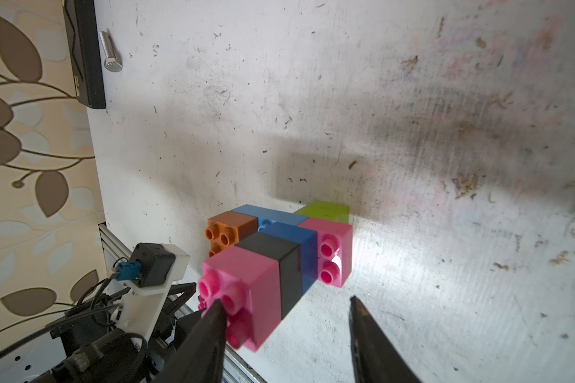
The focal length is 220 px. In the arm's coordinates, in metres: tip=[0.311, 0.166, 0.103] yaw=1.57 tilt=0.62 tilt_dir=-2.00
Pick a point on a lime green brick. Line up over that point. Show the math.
Lime green brick: pixel (323, 210)
Going straight down, the gripper lands at: (331, 264)
Error right in the image: about -0.025 m
Error up in the image: about 0.016 m
Image right, in the arm's axes = (cos(yaw), sin(yaw)) = (cos(1.57), sin(1.57)) = (0.001, 1.000)
Image up, in the arm's axes = (-sin(yaw), cos(yaw)) = (-1.000, 0.001)
Move = error right * image right + error up * image up = -0.025 * (0.001, 1.000) + 0.016 * (-1.000, 0.001) = (-0.016, -0.025) m
New position = tip + move = (0.311, 0.166) + (-0.016, -0.025) = (0.295, 0.141) m
Distance to move = sqrt((-0.016)^2 + (-0.025)^2) = 0.030 m
Already lined up (within 0.02 m)? 0.030 >= 0.02, so no
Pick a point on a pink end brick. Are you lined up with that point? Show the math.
Pink end brick: pixel (334, 233)
Going straight down, the gripper lands at: (331, 264)
Error right in the image: about -0.001 m
Error up in the image: about 0.017 m
Image right, in the arm's axes = (cos(yaw), sin(yaw)) = (cos(1.57), sin(1.57)) = (0.001, 1.000)
Image up, in the arm's axes = (-sin(yaw), cos(yaw)) = (-1.000, 0.001)
Move = error right * image right + error up * image up = -0.001 * (0.001, 1.000) + 0.017 * (-1.000, 0.001) = (-0.017, -0.001) m
New position = tip + move = (0.311, 0.166) + (-0.017, -0.001) = (0.294, 0.165) m
Distance to move = sqrt((-0.017)^2 + (-0.001)^2) = 0.017 m
Lined up (within 0.02 m)? 0.017 < 0.02, so yes
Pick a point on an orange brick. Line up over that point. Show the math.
Orange brick: pixel (231, 227)
Going straight down, the gripper lands at: (331, 264)
Error right in the image: about -0.069 m
Error up in the image: about 0.013 m
Image right, in the arm's axes = (cos(yaw), sin(yaw)) = (cos(1.57), sin(1.57)) = (0.001, 1.000)
Image up, in the arm's axes = (-sin(yaw), cos(yaw)) = (-1.000, 0.001)
Move = error right * image right + error up * image up = -0.069 * (0.001, 1.000) + 0.013 * (-1.000, 0.001) = (-0.013, -0.069) m
New position = tip + move = (0.311, 0.166) + (-0.013, -0.069) = (0.298, 0.097) m
Distance to move = sqrt((-0.013)^2 + (-0.069)^2) = 0.070 m
Already lined up (within 0.02 m)? 0.070 >= 0.02, so no
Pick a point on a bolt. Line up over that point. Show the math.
Bolt: pixel (112, 63)
Going straight down, the gripper lands at: (331, 264)
Error right in the image: about -0.403 m
Error up in the image: about 0.175 m
Image right, in the arm's axes = (cos(yaw), sin(yaw)) = (cos(1.57), sin(1.57)) = (0.001, 1.000)
Image up, in the arm's axes = (-sin(yaw), cos(yaw)) = (-1.000, 0.001)
Move = error right * image right + error up * image up = -0.403 * (0.001, 1.000) + 0.175 * (-1.000, 0.001) = (-0.175, -0.403) m
New position = tip + move = (0.311, 0.166) + (-0.175, -0.403) = (0.136, -0.237) m
Distance to move = sqrt((-0.175)^2 + (-0.403)^2) = 0.439 m
Already lined up (within 0.02 m)? 0.439 >= 0.02, so no
